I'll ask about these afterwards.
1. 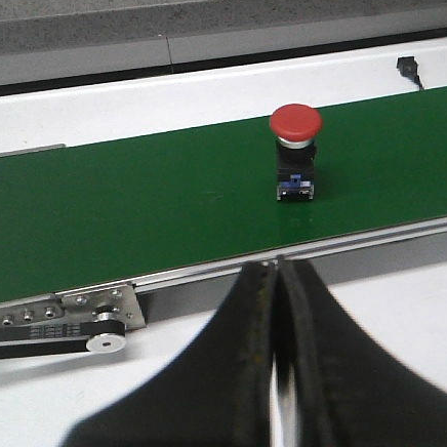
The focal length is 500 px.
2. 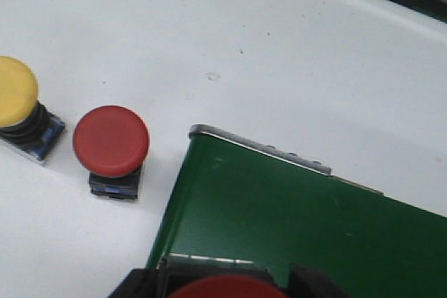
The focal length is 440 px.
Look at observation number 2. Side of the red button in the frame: left.
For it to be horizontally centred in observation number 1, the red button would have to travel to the left.
